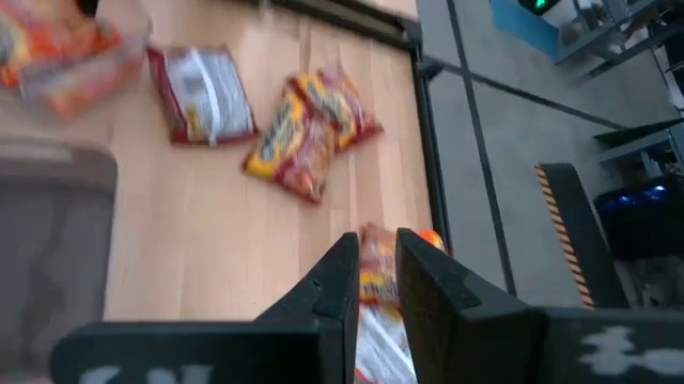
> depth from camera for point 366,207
21.3 in.
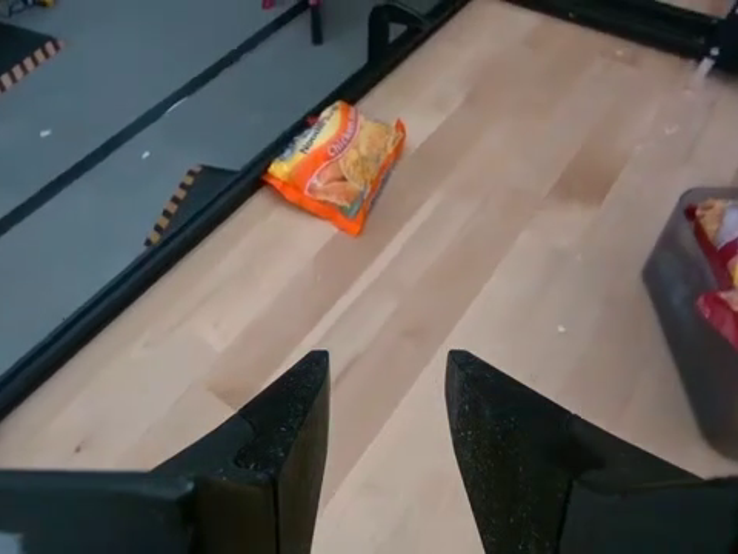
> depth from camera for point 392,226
18.9 in.
